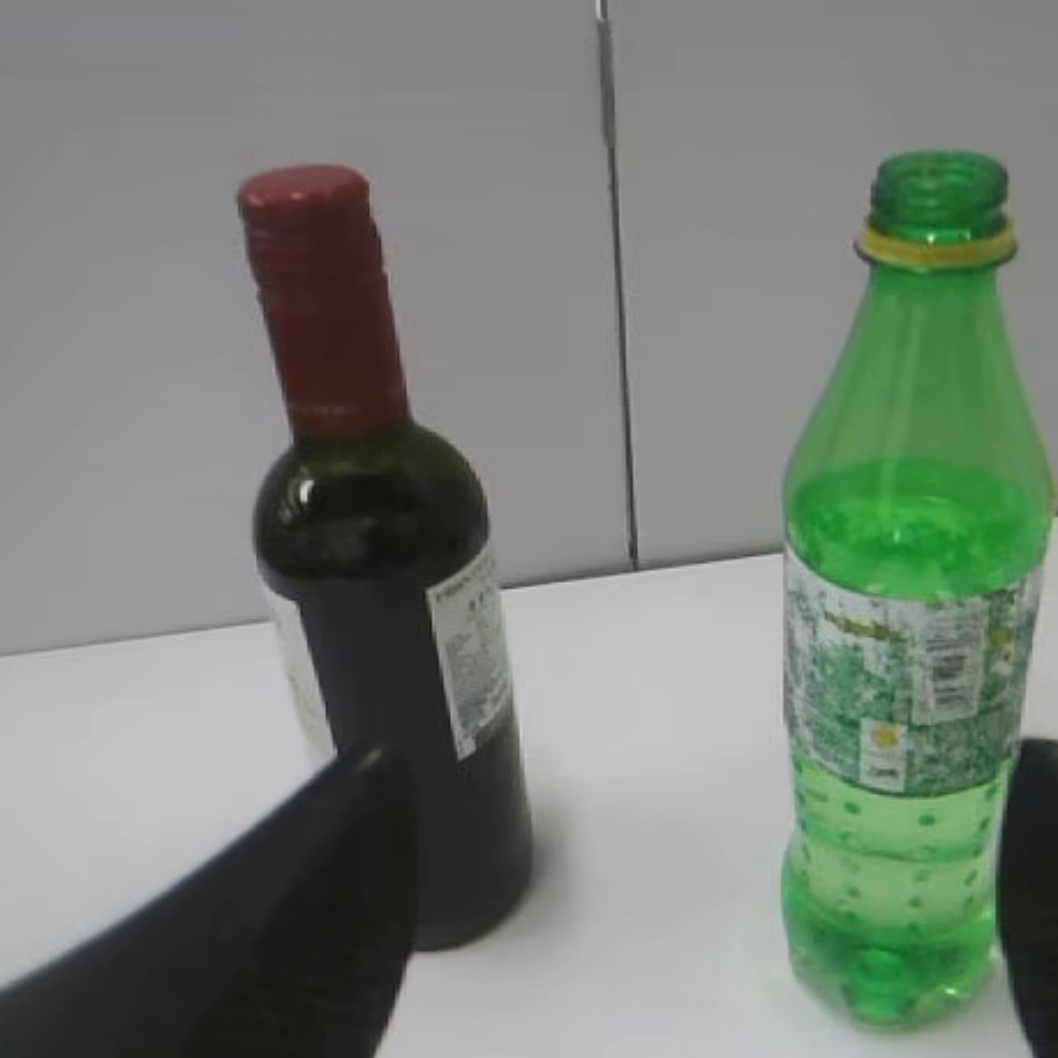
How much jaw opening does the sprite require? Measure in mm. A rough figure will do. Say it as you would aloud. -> Fifty-four millimetres
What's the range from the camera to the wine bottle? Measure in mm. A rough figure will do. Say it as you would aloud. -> Two hundred seventy millimetres
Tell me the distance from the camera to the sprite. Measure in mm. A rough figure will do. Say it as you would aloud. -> Two hundred thirty-six millimetres
